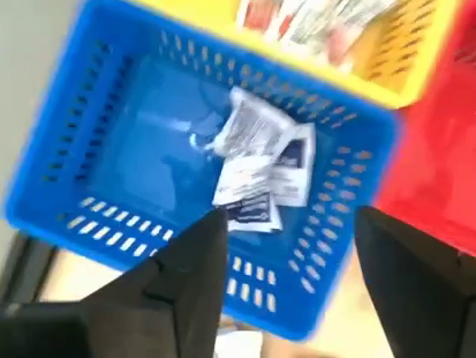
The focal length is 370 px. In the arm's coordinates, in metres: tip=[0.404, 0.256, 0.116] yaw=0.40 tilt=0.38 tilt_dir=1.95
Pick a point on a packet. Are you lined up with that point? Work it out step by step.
Packet: at (293, 165)
Where the gripper would land: (272, 193)
Error right in the image ≈ 0.012 m
Error up in the image ≈ 0.015 m
Image right, in the arm's axes = (cos(yaw), sin(yaw)) = (cos(0.40), sin(0.40)) = (0.921, 0.389)
Image up, in the arm's axes = (-sin(yaw), cos(yaw)) = (-0.389, 0.921)
Move = error right × image right + error up × image up = 0.012 × (0.921, 0.389) + 0.015 × (-0.389, 0.921) = (0.005, 0.018) m
Goal = tip + move = (0.404, 0.256) + (0.005, 0.018) = (0.409, 0.274) m
Length of the move = √(0.005² + 0.018²) = 0.019 m
Lined up (within 0.02 m)? 0.019 < 0.02, so yes
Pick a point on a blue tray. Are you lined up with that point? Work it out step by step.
Blue tray: at (116, 174)
Where the gripper would land: (272, 193)
Error right in the image ≈ -0.088 m
Error up in the image ≈ 0.010 m
Image right, in the arm's axes = (cos(yaw), sin(yaw)) = (cos(0.40), sin(0.40)) = (0.921, 0.389)
Image up, in the arm's axes = (-sin(yaw), cos(yaw)) = (-0.389, 0.921)
Move = error right × image right + error up × image up = -0.088 × (0.921, 0.389) + 0.010 × (-0.389, 0.921) = (-0.085, -0.025) m
Goal = tip + move = (0.404, 0.256) + (-0.085, -0.025) = (0.319, 0.231) m
Length of the move = √((-0.085)² + (-0.025)²) = 0.089 m
Lined up (within 0.02 m)? 0.089 ≥ 0.02, so no
